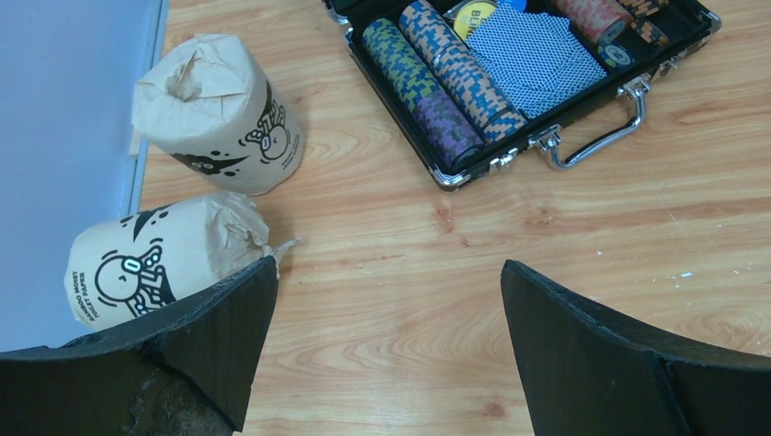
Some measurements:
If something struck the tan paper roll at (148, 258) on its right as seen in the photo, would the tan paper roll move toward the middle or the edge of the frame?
The edge
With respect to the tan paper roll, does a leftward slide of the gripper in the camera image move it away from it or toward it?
Toward it
